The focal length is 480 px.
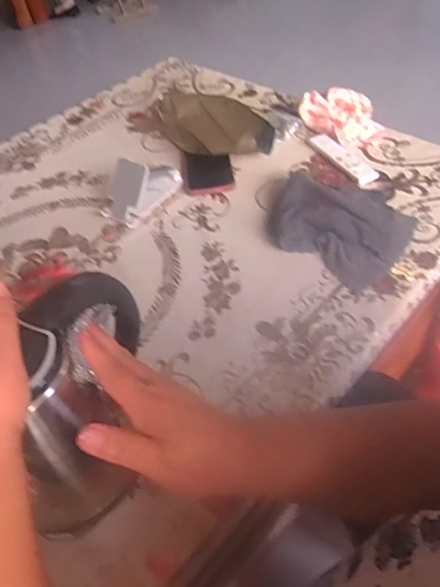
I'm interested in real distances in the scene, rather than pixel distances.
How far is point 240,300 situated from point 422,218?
295 mm

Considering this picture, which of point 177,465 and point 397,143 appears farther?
point 397,143

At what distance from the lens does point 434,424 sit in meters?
0.392

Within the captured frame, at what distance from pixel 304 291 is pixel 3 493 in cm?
42.2

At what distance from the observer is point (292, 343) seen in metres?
0.568

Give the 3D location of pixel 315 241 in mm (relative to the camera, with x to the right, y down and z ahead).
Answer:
(132, -72, 661)

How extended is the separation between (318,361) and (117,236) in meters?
0.353

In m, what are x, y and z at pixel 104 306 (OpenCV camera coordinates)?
(-0.108, 0.011, 0.444)

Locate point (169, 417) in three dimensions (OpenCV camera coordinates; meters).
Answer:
(-0.036, 0.087, 0.346)

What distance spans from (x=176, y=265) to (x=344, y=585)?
43.4cm

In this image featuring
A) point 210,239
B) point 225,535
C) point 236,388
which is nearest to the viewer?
point 225,535

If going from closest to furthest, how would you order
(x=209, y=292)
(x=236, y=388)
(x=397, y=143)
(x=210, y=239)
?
(x=236, y=388), (x=209, y=292), (x=210, y=239), (x=397, y=143)

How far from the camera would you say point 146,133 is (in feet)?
2.950

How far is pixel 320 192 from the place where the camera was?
66.9 centimetres

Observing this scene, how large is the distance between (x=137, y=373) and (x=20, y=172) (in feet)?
2.064

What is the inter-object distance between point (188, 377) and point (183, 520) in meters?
0.149

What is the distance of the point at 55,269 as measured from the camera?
0.679 metres

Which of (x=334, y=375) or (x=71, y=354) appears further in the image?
(x=334, y=375)

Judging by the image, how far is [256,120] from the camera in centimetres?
75.8

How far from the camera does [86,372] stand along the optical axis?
0.378 m

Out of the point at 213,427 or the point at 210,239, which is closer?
the point at 213,427

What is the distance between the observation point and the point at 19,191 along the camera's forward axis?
32.09 inches

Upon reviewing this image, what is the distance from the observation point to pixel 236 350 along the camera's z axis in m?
0.569
